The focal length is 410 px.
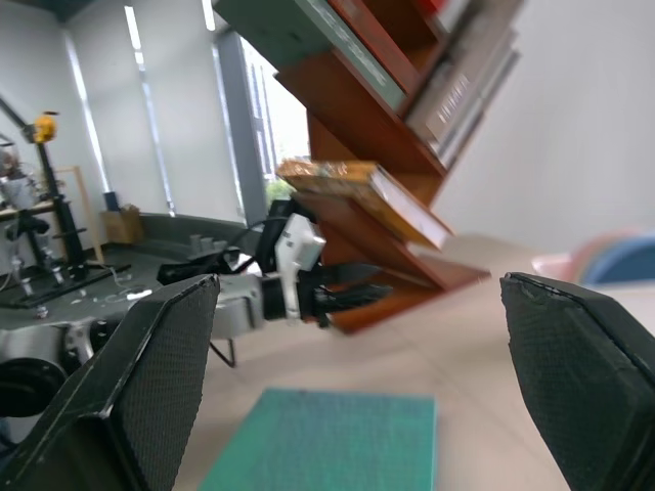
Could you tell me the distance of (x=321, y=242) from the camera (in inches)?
14.48

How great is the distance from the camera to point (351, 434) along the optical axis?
0.867 ft

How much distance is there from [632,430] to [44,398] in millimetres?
378

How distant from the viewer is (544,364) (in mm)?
80

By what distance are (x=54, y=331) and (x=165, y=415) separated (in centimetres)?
34.7

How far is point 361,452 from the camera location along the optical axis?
0.25m

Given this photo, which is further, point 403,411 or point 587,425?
point 403,411

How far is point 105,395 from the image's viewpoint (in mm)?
58

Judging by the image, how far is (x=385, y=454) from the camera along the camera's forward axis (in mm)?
241

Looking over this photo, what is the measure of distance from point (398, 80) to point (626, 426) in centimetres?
41.8

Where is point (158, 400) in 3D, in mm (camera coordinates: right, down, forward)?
(-28, 26, 67)

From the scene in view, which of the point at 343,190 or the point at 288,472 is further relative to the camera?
the point at 343,190

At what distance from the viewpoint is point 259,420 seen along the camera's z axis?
0.31m

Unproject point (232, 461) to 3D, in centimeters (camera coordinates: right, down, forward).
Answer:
(-6.1, 14.9, 27.5)

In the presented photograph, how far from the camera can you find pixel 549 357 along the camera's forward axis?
0.08m

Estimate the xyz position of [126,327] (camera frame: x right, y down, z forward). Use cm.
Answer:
(-3.4, 1.5, 7.0)

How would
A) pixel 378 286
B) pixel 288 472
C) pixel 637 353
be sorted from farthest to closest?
1. pixel 378 286
2. pixel 288 472
3. pixel 637 353

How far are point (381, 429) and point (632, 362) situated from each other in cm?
22.4

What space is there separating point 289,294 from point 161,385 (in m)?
0.31

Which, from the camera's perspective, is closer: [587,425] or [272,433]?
[587,425]

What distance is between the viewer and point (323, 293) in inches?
15.37

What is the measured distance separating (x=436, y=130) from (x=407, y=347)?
0.24m

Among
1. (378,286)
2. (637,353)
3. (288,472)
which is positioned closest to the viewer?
(637,353)
